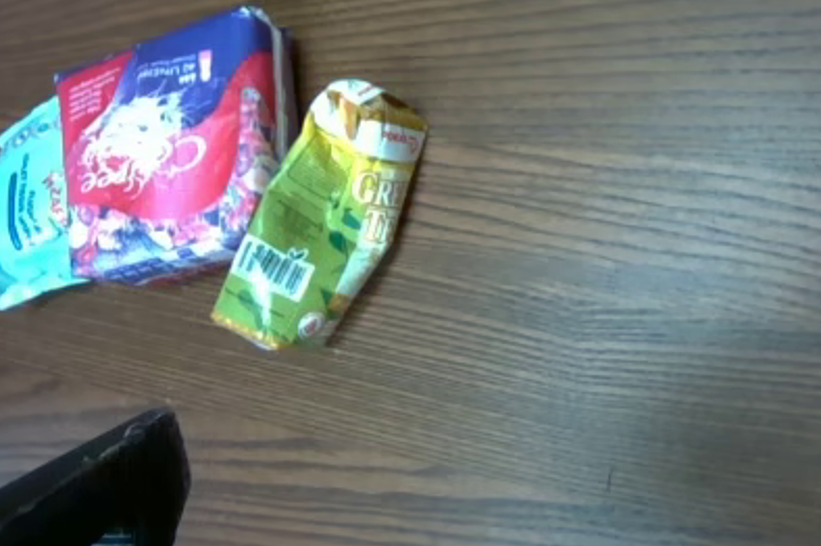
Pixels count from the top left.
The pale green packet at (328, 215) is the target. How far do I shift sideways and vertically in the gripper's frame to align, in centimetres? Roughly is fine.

left: 9 centimetres, down: 8 centimetres

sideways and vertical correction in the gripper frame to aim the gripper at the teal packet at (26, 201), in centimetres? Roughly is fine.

left: 28 centimetres, down: 9 centimetres

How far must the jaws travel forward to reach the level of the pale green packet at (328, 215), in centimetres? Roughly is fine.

23 centimetres

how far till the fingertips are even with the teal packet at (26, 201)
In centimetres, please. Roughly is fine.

28 centimetres

